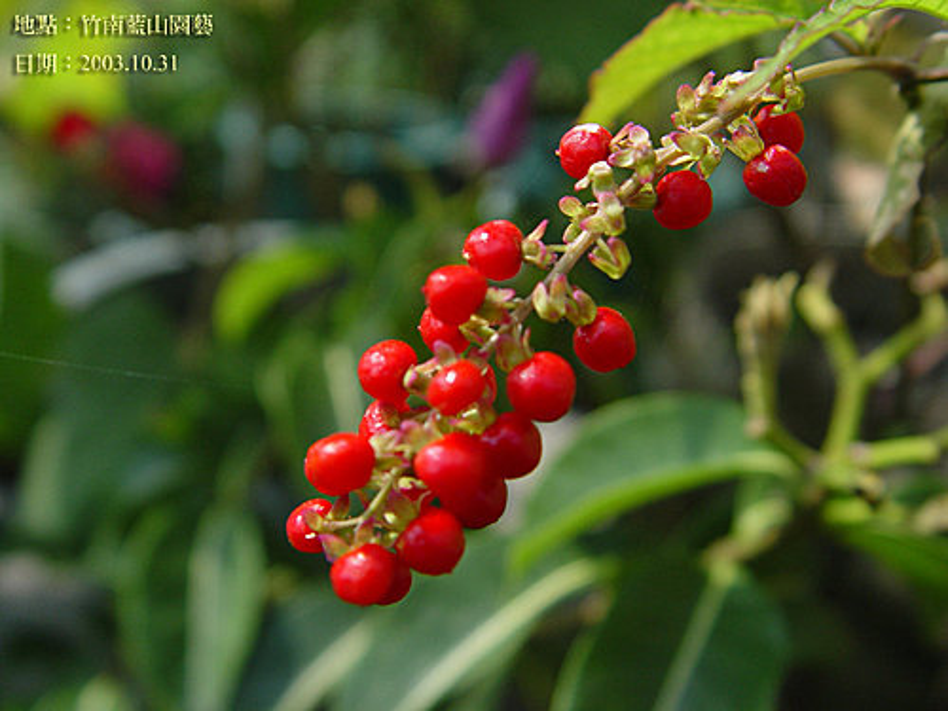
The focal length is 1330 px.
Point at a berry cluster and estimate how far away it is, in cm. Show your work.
Location: (484, 336)
Endpoints: (328, 556), (783, 78)
Size in the image = √((783 − 328)² + (556 − 78)²) = 660 px
True size ≈ 3.7 cm
Distance from the camera = focal length × true size / size in the image = 1330 × 3.7 / 660 = 7.5 cm
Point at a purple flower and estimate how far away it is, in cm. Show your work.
Location: (503, 114)
Endpoints: (482, 165), (528, 54)
Size in the image = √((528 − 482)² + (165 − 54)²) = 120 px
True size ≈ 2.1 cm
Distance from the camera = focal length × true size / size in the image = 1330 × 2.1 / 120 = 23.3 cm
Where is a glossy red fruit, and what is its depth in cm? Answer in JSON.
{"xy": [454, 467], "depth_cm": 7.1}
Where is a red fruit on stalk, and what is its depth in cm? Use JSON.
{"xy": [340, 463], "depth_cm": 7.4}
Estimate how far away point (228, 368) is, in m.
0.256
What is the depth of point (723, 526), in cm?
19.5
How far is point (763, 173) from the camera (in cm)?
7.7
